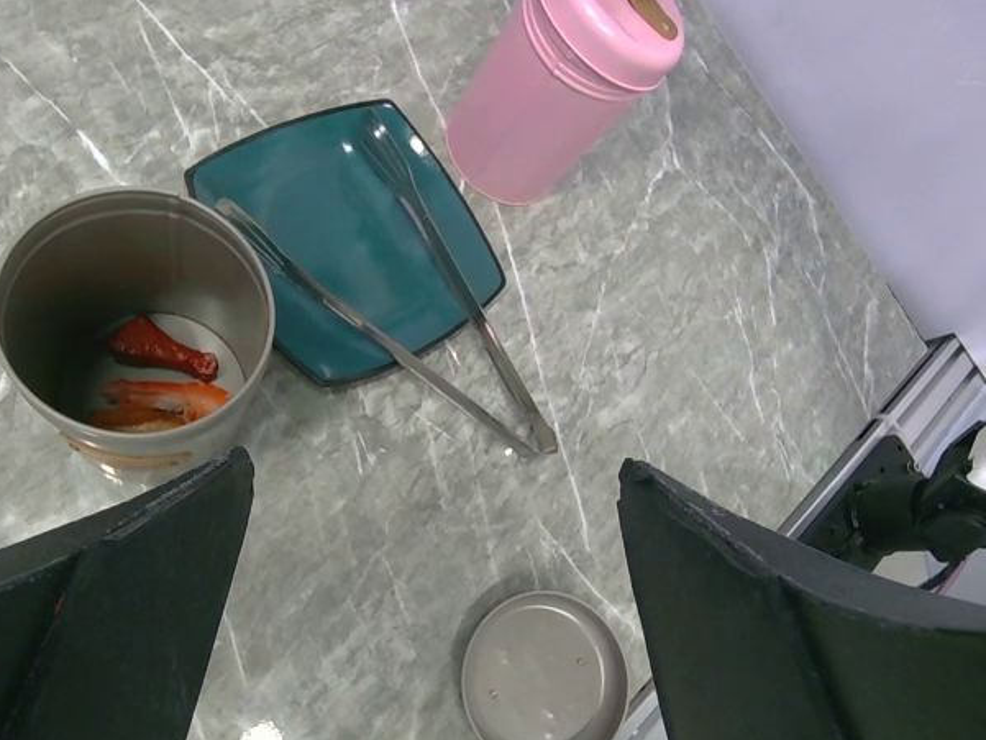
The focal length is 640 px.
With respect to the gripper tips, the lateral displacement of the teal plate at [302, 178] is 10.7cm left.
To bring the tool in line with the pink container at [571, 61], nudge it right.
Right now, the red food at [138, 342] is 28.8cm from the gripper tips.
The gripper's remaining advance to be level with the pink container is 32.5cm.
